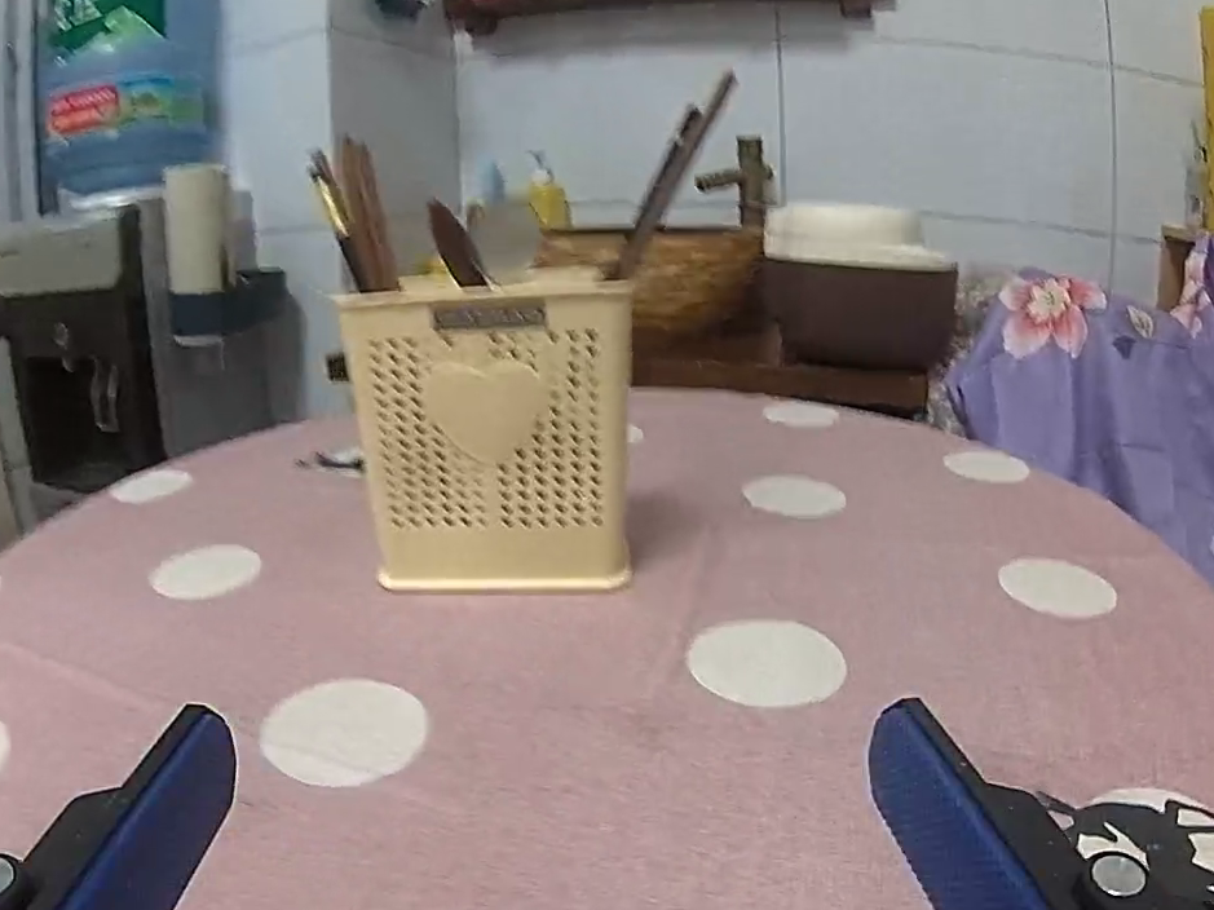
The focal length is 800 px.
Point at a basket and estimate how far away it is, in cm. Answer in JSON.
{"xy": [488, 398], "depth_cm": 37.7}
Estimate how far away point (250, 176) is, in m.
1.112
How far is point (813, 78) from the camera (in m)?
1.161
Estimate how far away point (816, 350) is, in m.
0.877
